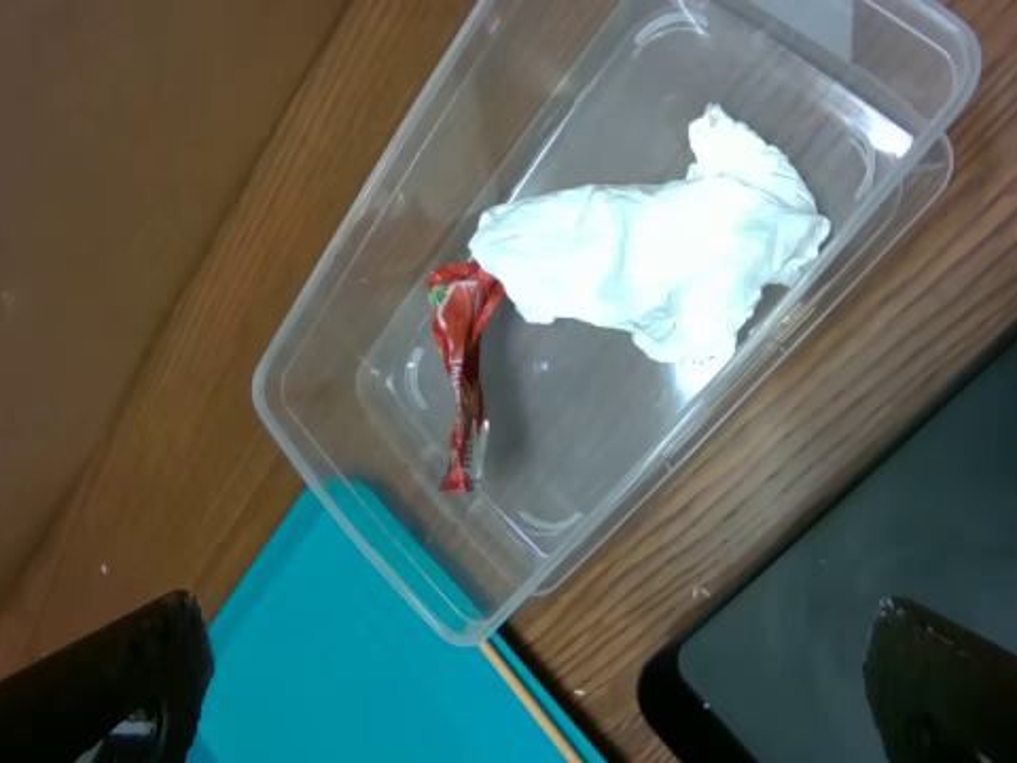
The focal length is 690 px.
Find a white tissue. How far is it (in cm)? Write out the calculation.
Location: (647, 261)
Opposite edges: (527, 321), (805, 190)
Apparent size = √((805 - 527)² + (321 - 190)²) = 307 px
Physical size ≈ 15.8 cm
Distance = focal length × physical size / apparent size = 690 × 15.8 / 307 = 35.5 cm
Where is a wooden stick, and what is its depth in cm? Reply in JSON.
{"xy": [547, 723], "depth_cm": 40.9}
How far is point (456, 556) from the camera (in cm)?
43.5
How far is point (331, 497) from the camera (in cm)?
35.1
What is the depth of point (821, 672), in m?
0.345
